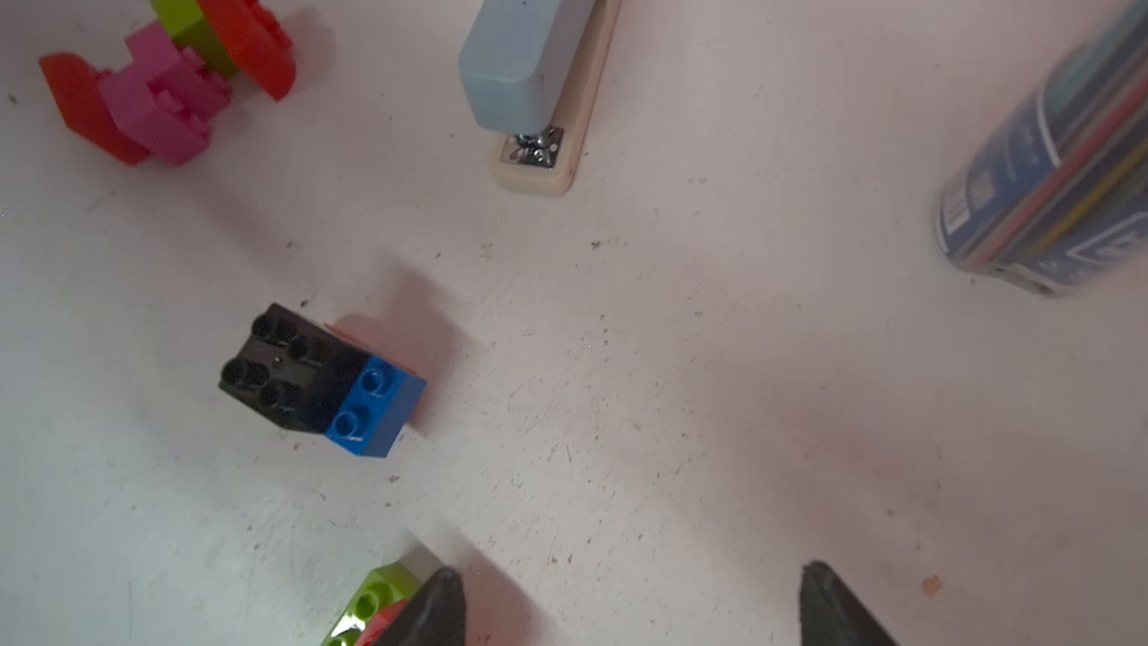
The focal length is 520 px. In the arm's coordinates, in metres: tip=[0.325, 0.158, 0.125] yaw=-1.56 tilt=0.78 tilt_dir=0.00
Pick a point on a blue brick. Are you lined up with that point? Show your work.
Blue brick: at (376, 410)
Spot straight below the gripper: (637, 534)
Gap right in the image ≈ -0.097 m
Gap up in the image ≈ 0.041 m
Image right, in the arm's axes = (cos(yaw), sin(yaw)) = (cos(-1.56), sin(-1.56)) = (0.011, -1.000)
Image up, in the arm's axes = (-sin(yaw), cos(yaw)) = (1.000, 0.011)
Move = gap right × image right + gap up × image up = -0.097 × (0.011, -1.000) + 0.041 × (1.000, 0.011) = (0.040, 0.097) m
New position = tip + move = (0.325, 0.158) + (0.040, 0.097) = (0.365, 0.255) m
Distance to move = √(0.040² + 0.097²) = 0.105 m
Lined up (within 0.02 m)? 0.105 ≥ 0.02, so no
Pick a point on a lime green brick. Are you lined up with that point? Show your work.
Lime green brick: at (392, 583)
Spot straight below the gripper: (637, 534)
Gap right in the image ≈ -0.092 m
Gap up in the image ≈ -0.016 m
Image right, in the arm's axes = (cos(yaw), sin(yaw)) = (cos(-1.56), sin(-1.56)) = (0.011, -1.000)
Image up, in the arm's axes = (-sin(yaw), cos(yaw)) = (1.000, 0.011)
Move = gap right × image right + gap up × image up = -0.092 × (0.011, -1.000) + (-0.016) × (1.000, 0.011) = (-0.017, 0.092) m
New position = tip + move = (0.325, 0.158) + (-0.017, 0.092) = (0.308, 0.250) m
Distance to move = √((-0.017)² + 0.092²) = 0.094 m
Lined up (within 0.02 m)? 0.094 ≥ 0.02, so no
